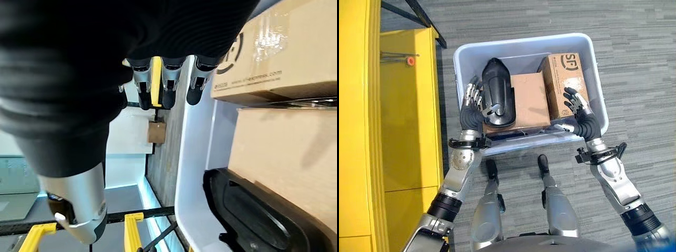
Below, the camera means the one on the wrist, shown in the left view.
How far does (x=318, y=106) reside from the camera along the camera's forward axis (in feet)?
0.840

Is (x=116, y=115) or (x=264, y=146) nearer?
(x=116, y=115)

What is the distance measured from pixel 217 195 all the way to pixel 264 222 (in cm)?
13.3

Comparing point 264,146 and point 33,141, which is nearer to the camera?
point 33,141

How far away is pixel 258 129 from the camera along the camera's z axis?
0.336m

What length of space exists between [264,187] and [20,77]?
14.93 inches

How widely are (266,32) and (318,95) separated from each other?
132 mm

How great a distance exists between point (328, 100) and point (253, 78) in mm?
115

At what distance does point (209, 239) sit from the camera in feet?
1.321

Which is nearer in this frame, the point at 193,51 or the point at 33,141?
the point at 33,141

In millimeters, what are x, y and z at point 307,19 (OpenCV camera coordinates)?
(203, -159, 224)

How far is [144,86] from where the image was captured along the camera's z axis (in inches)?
6.14

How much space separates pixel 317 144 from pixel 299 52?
13.4 centimetres

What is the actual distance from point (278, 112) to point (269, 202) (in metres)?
0.157

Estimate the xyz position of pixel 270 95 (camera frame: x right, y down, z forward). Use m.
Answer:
(0.199, -0.071, 0.303)

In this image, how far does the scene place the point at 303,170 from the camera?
25.5 cm

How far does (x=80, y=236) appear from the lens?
78mm

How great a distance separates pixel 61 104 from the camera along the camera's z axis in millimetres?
49

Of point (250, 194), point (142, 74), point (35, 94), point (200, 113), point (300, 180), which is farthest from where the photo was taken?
point (200, 113)

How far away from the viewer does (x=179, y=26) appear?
0.068 m

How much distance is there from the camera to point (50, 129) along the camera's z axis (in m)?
0.051

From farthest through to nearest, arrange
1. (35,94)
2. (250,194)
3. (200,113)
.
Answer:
(200,113)
(250,194)
(35,94)

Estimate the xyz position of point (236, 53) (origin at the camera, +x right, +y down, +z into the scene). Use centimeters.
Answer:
(15.5, -16.6, 34.1)
